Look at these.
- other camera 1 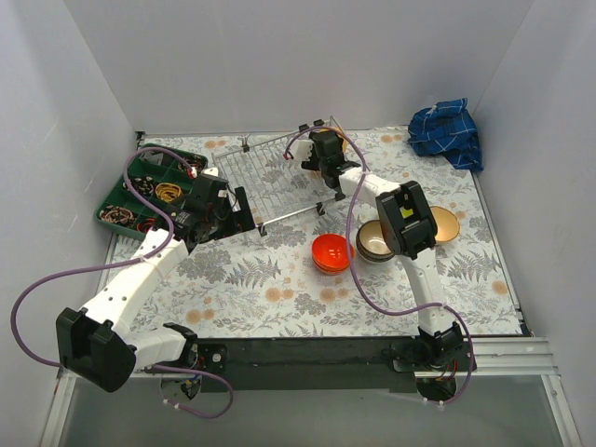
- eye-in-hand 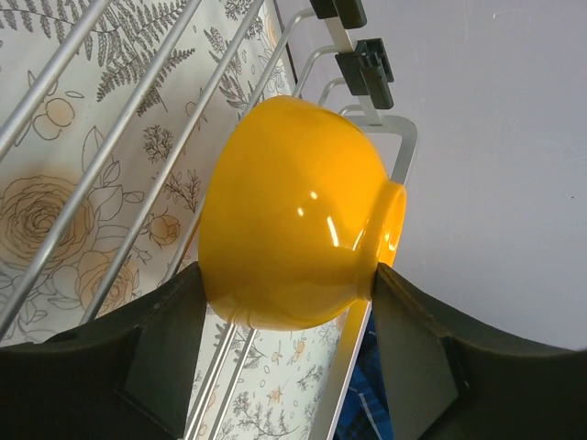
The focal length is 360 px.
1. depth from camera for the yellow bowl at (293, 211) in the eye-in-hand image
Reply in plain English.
The distance between the camera and the yellow bowl at (293, 211) in the eye-in-hand image comes out to 11.9 cm.
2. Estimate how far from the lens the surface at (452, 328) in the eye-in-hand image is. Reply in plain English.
Judging by eye, the surface at (452, 328) in the eye-in-hand image is 7.9 cm from the camera.
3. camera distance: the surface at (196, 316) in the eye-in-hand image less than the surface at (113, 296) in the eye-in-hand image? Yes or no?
yes
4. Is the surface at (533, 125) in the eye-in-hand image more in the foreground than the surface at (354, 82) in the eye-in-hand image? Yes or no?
no
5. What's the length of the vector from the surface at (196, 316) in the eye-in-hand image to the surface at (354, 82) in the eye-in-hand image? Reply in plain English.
The estimated distance from the surface at (354, 82) in the eye-in-hand image to the surface at (196, 316) in the eye-in-hand image is 14.5 cm.
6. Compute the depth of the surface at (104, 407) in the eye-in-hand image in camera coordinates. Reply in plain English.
The z-distance from the camera to the surface at (104, 407) in the eye-in-hand image is 6.5 cm.
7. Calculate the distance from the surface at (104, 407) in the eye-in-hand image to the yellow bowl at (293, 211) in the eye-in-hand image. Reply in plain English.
Measured in 3D, the distance from the surface at (104, 407) in the eye-in-hand image to the yellow bowl at (293, 211) in the eye-in-hand image is 7.5 cm.
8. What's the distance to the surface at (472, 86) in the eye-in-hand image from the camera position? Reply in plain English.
The camera is separated from the surface at (472, 86) in the eye-in-hand image by 23.7 cm.
